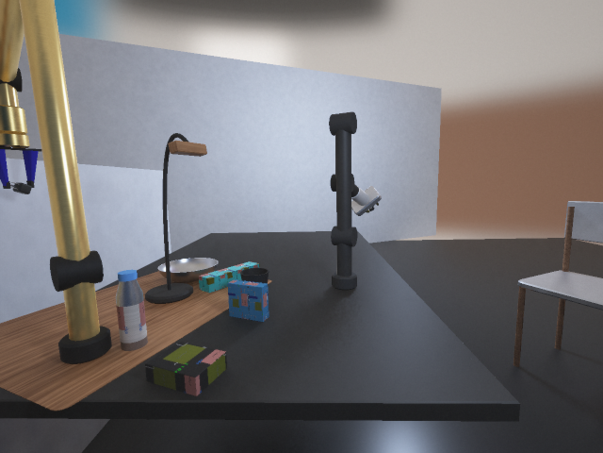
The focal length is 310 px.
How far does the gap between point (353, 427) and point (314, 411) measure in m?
1.022

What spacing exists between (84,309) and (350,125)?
67.1 cm

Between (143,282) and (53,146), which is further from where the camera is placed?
(143,282)

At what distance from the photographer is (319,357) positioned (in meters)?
0.521

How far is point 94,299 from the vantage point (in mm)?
537

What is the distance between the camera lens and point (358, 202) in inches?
40.04

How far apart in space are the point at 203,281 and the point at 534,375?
1710 mm

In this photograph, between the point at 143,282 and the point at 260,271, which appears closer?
the point at 260,271

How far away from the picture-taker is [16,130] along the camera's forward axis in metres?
0.786

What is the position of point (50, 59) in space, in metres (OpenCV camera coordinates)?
(-0.392, -0.260, 0.485)

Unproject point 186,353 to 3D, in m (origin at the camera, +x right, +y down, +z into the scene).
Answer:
(-0.181, 0.199, 0.487)

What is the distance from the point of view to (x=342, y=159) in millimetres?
800

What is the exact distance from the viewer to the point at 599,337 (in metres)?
1.911

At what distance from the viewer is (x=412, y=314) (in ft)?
2.223

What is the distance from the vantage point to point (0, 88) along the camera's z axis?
0.764 metres

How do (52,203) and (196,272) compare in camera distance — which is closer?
(52,203)

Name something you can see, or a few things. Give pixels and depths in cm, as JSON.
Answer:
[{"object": "bottle", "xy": [130, 311], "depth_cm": 54.4}, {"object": "bowl", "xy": [188, 267], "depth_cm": 103.5}, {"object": "box", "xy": [223, 276], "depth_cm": 87.2}]

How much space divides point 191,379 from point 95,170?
1.165m
